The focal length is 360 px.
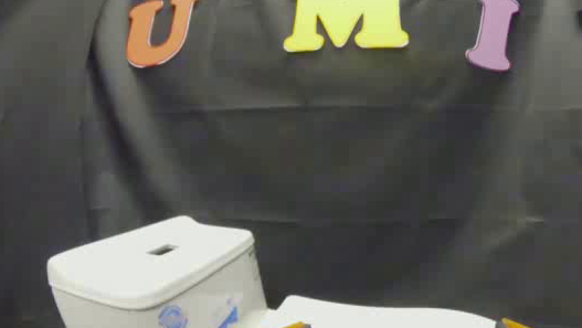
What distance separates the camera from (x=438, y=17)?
93.8 centimetres

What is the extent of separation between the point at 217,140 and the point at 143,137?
0.316m

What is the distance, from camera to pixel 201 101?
1186mm

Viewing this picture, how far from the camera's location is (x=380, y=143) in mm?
1048

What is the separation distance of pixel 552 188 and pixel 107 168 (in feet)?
5.213

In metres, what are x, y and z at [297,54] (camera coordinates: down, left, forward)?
(-0.391, -0.001, 1.080)

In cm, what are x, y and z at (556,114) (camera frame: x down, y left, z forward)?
(-18.8, -75.5, 82.3)

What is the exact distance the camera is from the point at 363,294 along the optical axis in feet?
3.694

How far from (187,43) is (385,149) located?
83.1 centimetres

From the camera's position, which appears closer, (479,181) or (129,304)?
(129,304)

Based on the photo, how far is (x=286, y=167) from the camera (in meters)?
1.135

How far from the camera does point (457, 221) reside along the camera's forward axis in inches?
39.77

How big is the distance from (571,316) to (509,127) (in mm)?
750

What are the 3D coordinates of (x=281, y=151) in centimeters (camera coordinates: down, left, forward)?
(-4.4, 3.3, 113.4)

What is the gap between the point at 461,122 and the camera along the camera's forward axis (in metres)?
0.974

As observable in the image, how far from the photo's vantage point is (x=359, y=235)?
3.618 feet

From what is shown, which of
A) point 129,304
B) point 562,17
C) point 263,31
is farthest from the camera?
point 263,31

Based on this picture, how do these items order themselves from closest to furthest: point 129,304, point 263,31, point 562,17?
point 129,304
point 562,17
point 263,31

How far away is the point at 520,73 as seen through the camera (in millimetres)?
890

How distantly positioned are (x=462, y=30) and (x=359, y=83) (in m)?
0.371

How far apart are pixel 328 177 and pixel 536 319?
0.883 m
